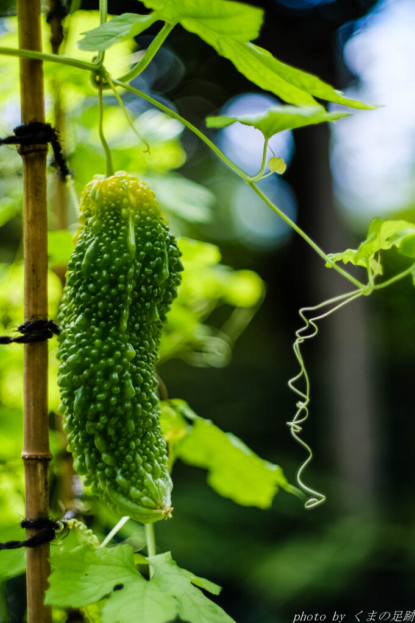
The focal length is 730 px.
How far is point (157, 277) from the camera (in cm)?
39.7
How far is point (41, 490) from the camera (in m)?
0.388
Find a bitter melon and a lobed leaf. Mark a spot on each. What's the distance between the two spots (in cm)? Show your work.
Bitter melon: at (118, 345), depth ~ 38.2 cm
Lobed leaf: at (277, 75), depth ~ 39.2 cm
Gap across the image ~ 16.8 cm
Depth gap = 39.2 - 38.2 = 1.0 cm
Distance = sqrt(gap across the image**2 + depth gap**2) = sqrt(16.8**2 + 1.0**2) = 16.8 cm
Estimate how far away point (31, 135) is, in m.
0.391
